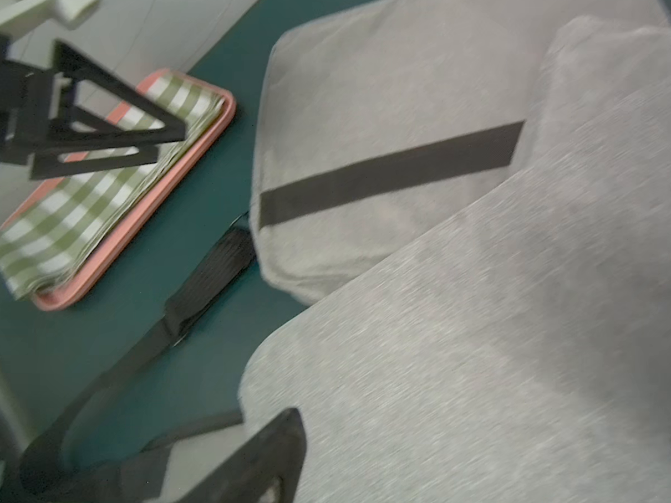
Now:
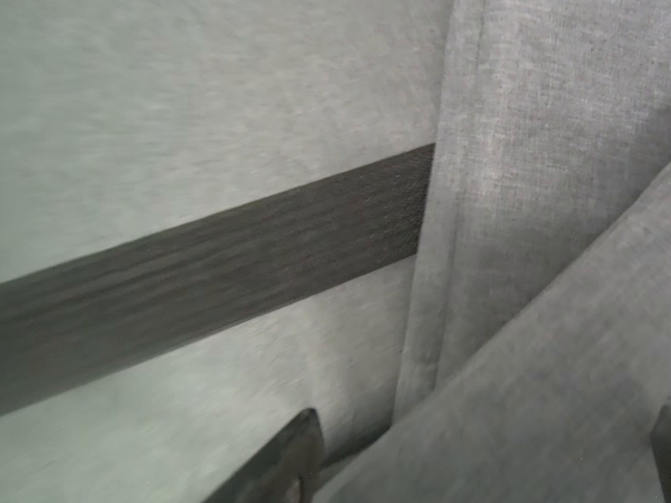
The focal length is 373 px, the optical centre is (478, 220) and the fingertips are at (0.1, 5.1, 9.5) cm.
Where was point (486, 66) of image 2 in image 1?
[547, 85]
